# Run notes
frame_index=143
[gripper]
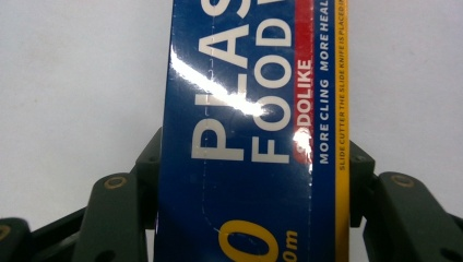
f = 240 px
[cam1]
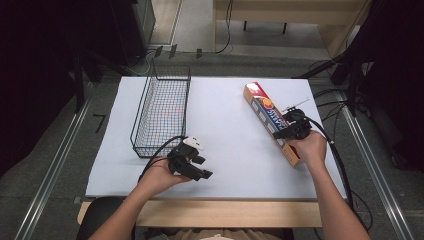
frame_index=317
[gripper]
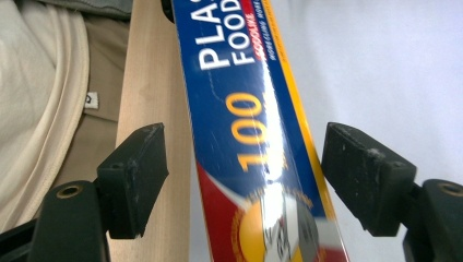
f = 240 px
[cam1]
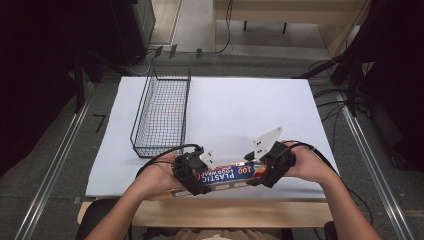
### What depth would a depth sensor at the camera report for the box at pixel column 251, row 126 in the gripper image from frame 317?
10.5 cm.

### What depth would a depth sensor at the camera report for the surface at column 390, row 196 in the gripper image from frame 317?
6.8 cm.

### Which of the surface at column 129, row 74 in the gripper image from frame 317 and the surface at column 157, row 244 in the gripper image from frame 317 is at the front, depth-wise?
The surface at column 157, row 244 in the gripper image from frame 317.

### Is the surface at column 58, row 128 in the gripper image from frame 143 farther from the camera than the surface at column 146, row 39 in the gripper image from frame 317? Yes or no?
No.

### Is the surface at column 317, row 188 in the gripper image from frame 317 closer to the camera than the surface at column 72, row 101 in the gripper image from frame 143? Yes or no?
Yes.

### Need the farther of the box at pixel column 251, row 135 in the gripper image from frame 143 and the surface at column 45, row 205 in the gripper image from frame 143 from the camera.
The surface at column 45, row 205 in the gripper image from frame 143.

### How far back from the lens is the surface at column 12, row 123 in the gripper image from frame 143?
12.6 cm.

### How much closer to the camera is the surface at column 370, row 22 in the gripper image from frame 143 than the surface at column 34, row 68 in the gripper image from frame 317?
7.2 cm.

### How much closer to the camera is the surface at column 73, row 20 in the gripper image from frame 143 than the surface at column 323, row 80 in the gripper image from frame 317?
8.6 cm.

